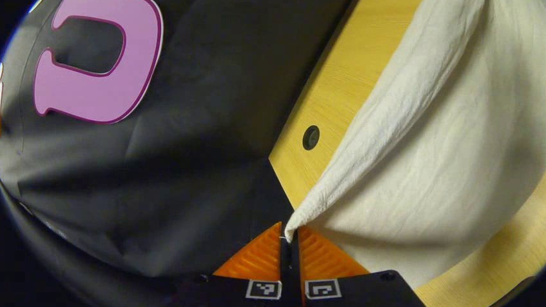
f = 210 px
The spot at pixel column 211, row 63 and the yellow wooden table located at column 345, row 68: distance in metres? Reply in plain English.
Estimated: 0.26 metres.

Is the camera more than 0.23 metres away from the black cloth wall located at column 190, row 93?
Yes

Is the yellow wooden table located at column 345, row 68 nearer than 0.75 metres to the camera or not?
Yes

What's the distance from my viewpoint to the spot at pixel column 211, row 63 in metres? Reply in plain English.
I'd say 0.32 metres.

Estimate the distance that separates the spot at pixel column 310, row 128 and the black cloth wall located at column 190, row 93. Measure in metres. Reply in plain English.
That's roughly 0.26 metres.

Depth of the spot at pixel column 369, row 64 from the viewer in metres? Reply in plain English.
Estimated at 0.30 metres.

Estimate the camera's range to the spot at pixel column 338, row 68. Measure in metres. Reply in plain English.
Looks like 0.38 metres.

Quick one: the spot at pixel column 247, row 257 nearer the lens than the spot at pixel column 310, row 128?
Yes

